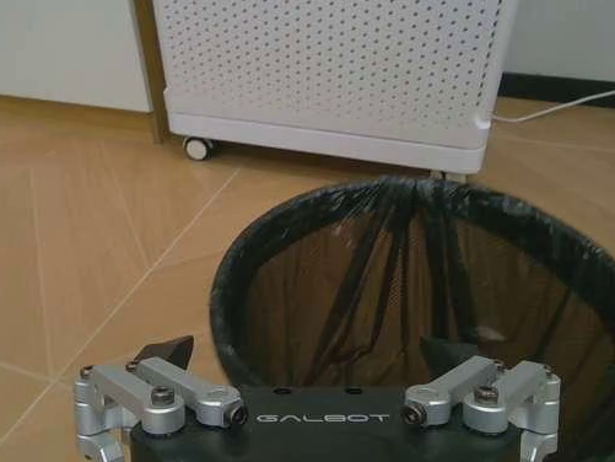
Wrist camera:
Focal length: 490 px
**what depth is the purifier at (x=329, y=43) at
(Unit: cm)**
73.1

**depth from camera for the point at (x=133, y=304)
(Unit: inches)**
24.6

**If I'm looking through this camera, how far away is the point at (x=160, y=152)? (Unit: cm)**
96.4

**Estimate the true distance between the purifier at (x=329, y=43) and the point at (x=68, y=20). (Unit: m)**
0.507

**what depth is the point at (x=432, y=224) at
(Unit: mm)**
371

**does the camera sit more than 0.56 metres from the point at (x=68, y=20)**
yep

